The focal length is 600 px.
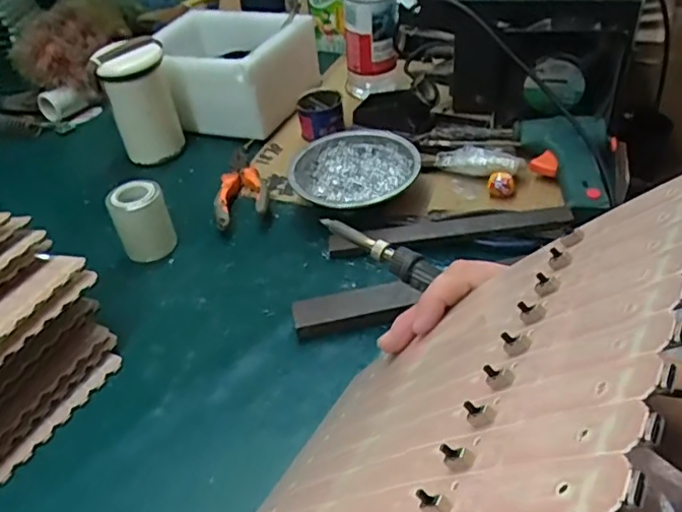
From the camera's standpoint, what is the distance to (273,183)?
64.5 centimetres

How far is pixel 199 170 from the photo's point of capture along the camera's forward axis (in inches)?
26.67

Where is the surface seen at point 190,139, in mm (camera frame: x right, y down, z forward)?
(-184, -142, 729)

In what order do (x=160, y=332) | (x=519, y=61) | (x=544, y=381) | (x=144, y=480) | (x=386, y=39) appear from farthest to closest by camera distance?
(x=386, y=39), (x=519, y=61), (x=160, y=332), (x=144, y=480), (x=544, y=381)

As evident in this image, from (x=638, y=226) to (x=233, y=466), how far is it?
291 millimetres

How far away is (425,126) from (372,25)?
0.132 m

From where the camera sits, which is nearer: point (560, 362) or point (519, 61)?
point (560, 362)

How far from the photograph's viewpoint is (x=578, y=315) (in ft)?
0.676

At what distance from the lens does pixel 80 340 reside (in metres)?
0.460

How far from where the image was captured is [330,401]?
427 millimetres

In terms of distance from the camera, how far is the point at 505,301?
0.889 ft

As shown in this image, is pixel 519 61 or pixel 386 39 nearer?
pixel 519 61

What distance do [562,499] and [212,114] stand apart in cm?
63.7

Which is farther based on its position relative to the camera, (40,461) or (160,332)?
(160,332)

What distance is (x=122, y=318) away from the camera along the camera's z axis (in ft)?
1.663

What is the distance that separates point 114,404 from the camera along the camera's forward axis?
44.6 centimetres

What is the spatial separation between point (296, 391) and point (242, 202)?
25.1 centimetres

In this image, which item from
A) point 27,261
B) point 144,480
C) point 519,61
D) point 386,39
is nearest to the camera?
point 144,480

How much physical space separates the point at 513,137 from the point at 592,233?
408mm

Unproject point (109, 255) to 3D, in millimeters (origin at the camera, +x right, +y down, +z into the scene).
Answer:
(-223, 0, 575)

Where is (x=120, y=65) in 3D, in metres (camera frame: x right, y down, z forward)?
(-0.229, -0.198, 0.621)

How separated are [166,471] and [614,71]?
585 millimetres

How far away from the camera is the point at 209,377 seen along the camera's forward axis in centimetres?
45.7
